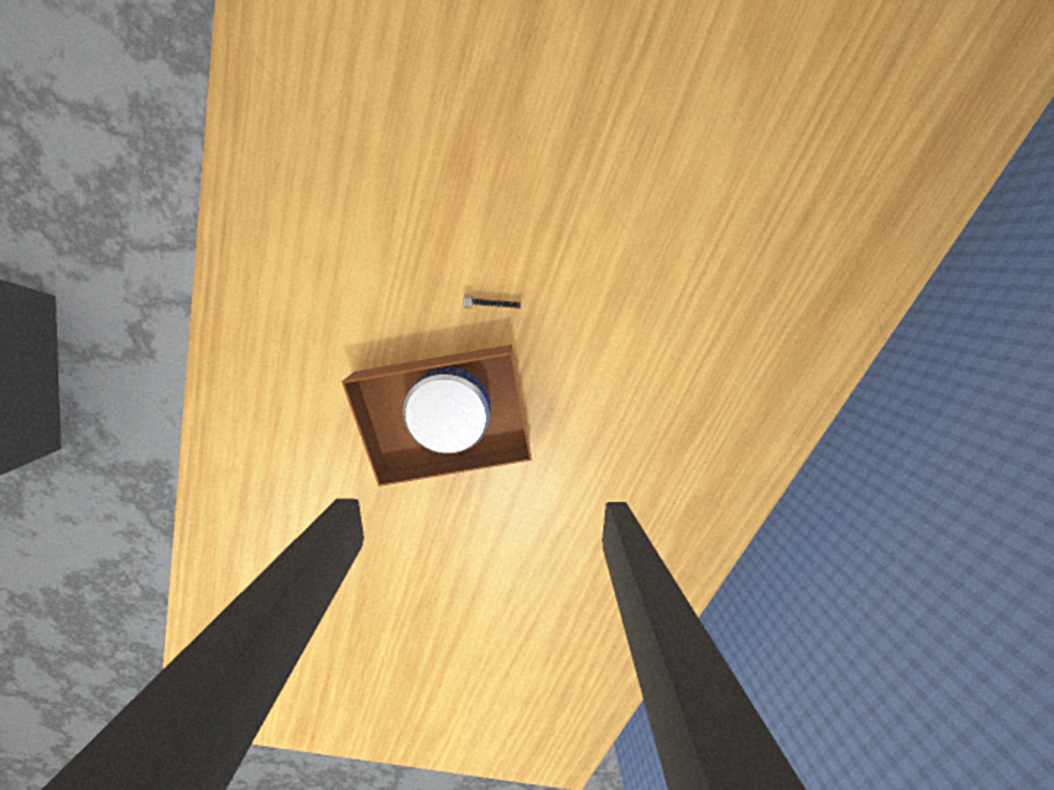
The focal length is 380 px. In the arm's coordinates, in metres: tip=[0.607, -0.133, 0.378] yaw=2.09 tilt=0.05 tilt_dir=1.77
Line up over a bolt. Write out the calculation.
Bolt: pixel (488, 303)
Where the gripper would land: (498, 327)
Gap right in the image ≈ -0.010 m
Gap up in the image ≈ 0.024 m
Image right, in the arm's axes = (cos(yaw), sin(yaw)) = (cos(2.09), sin(2.09)) = (-0.496, 0.868)
Image up, in the arm's axes = (-sin(yaw), cos(yaw)) = (-0.868, -0.496)
Move = gap right * image right + gap up * image up = -0.010 * (-0.496, 0.868) + 0.024 * (-0.868, -0.496) = (-0.016, -0.021) m
Goal = tip + move = (0.607, -0.133) + (-0.016, -0.021) = (0.591, -0.154) m
Distance to move = sqrt((-0.016)^2 + (-0.021)^2) = 0.026 m
Lined up already (within 0.02 m)? 0.026 >= 0.02, so no
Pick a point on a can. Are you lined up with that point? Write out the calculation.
Can: pixel (447, 410)
Where the gripper would land: (498, 327)
Gap right in the image ≈ -0.050 m
Gap up in the image ≈ -0.074 m
Image right, in the arm's axes = (cos(yaw), sin(yaw)) = (cos(2.09), sin(2.09)) = (-0.496, 0.868)
Image up, in the arm's axes = (-sin(yaw), cos(yaw)) = (-0.868, -0.496)
Move = gap right * image right + gap up * image up = -0.050 * (-0.496, 0.868) + (-0.074) * (-0.868, -0.496) = (0.089, -0.007) m
Goal = tip + move = (0.607, -0.133) + (0.089, -0.007) = (0.696, -0.140) m
Distance to move = sqrt(0.089^2 + (-0.007)^2) = 0.089 m
Lined up (within 0.02 m)? 0.089 >= 0.02, so no
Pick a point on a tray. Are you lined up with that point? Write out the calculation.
Tray: pixel (394, 439)
Where the gripper would land: (498, 327)
Gap right in the image ≈ -0.114 m
Gap up in the image ≈ -0.124 m
Image right, in the arm's axes = (cos(yaw), sin(yaw)) = (cos(2.09), sin(2.09)) = (-0.496, 0.868)
Image up, in the arm's axes = (-sin(yaw), cos(yaw)) = (-0.868, -0.496)
Move = gap right * image right + gap up * image up = -0.114 * (-0.496, 0.868) + (-0.124) * (-0.868, -0.496) = (0.164, -0.037) m
Goal = tip + move = (0.607, -0.133) + (0.164, -0.037) = (0.771, -0.170) m
Distance to move = sqrt(0.164^2 + (-0.037)^2) = 0.168 m
Lined up (within 0.02 m)? 0.168 >= 0.02, so no
